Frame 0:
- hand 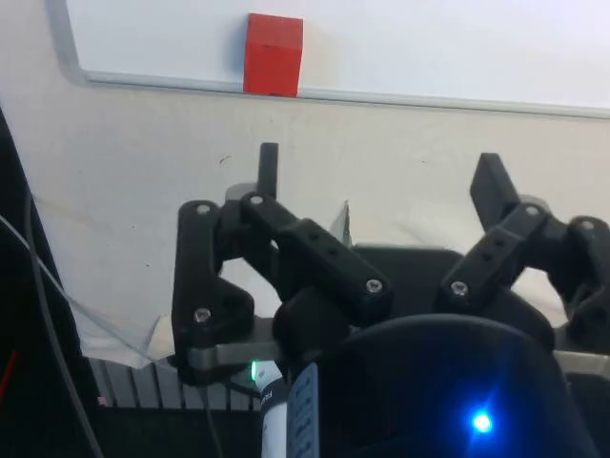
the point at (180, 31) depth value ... 0.534 m
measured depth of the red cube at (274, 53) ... 0.493 m
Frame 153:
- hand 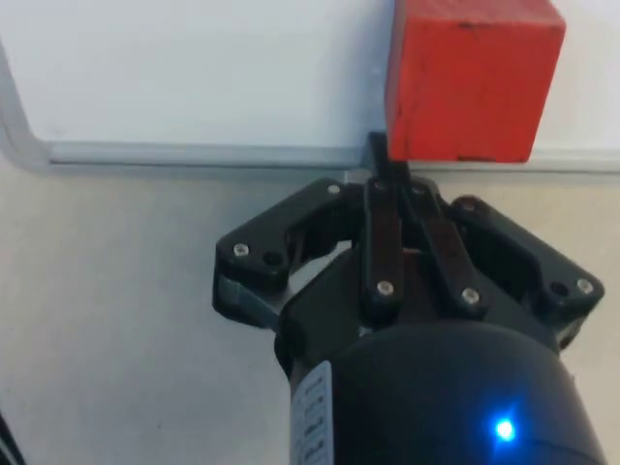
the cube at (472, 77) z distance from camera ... 0.189 m
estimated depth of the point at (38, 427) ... 0.413 m
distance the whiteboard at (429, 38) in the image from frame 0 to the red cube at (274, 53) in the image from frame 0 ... 0.154 m
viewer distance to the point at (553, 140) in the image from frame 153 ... 0.260 m
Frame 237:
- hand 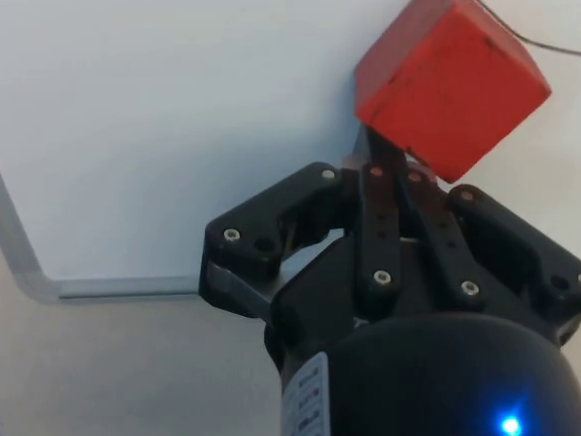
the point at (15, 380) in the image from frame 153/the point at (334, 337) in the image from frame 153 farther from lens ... The point at (15, 380) in the image from frame 153
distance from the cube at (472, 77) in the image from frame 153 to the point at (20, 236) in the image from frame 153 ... 0.242 m
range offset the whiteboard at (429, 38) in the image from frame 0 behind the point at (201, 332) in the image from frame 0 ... 0.406 m
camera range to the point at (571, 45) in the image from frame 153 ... 0.235 m
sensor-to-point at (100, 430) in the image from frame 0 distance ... 1.036 m
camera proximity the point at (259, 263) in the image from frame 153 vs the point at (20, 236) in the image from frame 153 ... The point at (259, 263) in the image from frame 153
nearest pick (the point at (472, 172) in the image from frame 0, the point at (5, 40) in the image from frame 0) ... The point at (5, 40) in the image from frame 0
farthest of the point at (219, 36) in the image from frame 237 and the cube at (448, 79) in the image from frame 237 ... The point at (219, 36) in the image from frame 237
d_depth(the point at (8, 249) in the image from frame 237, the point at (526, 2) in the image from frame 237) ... 0.096 m
